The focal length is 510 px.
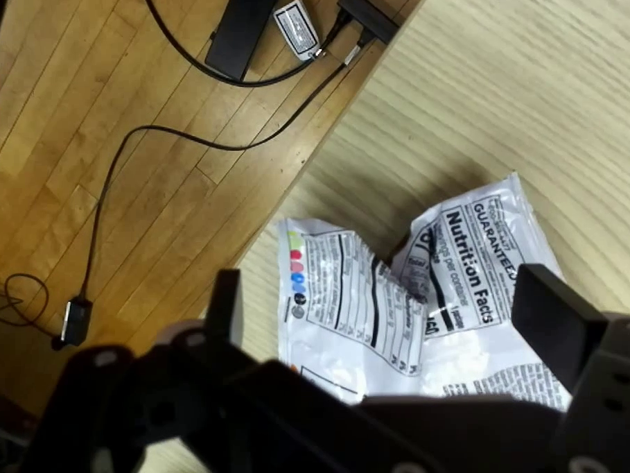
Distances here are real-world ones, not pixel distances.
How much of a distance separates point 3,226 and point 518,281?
4.011 ft

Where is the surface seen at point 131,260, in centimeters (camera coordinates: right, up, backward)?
(-39.9, -5.2, -107.9)

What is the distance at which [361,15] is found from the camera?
775 mm

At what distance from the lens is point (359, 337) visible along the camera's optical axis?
200 millimetres

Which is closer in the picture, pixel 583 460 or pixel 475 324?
pixel 583 460

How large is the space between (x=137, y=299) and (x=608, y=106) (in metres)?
1.062

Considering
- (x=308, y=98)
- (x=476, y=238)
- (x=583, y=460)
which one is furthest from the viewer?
(x=308, y=98)

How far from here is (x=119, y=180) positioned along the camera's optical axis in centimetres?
102.6

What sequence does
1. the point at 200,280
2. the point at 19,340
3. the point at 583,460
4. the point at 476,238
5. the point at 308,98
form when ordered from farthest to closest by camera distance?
the point at 19,340 > the point at 200,280 > the point at 308,98 > the point at 476,238 > the point at 583,460

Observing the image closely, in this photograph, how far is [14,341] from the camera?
3.982 feet

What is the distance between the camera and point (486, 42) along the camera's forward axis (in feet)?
0.619

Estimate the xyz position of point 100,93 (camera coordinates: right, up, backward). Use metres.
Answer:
(-0.423, 0.282, -0.973)

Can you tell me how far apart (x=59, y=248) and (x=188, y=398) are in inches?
44.42

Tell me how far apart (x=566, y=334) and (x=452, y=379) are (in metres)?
0.078

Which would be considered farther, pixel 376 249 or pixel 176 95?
pixel 176 95

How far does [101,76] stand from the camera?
3.158 feet

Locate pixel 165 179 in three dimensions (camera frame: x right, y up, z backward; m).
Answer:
(-0.302, 0.114, -1.008)

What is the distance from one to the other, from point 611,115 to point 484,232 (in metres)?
0.063

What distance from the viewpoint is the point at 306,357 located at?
0.701 ft

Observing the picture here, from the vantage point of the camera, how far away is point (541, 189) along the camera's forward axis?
0.665 ft

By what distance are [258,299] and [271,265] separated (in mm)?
19

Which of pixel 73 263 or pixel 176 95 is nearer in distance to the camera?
pixel 176 95

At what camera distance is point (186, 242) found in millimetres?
1042
